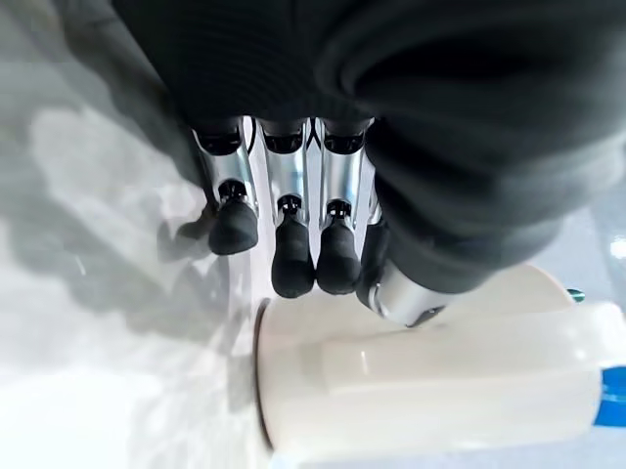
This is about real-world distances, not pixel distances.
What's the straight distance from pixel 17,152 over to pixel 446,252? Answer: Close to 8.8cm.
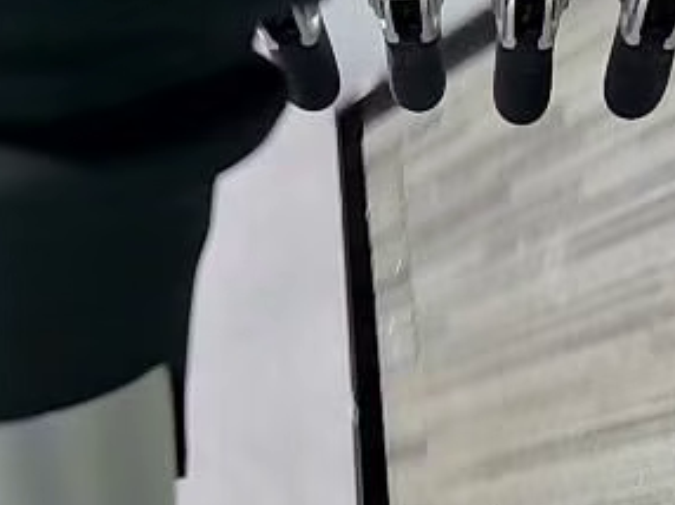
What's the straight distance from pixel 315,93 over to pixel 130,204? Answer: Close to 12.0cm.
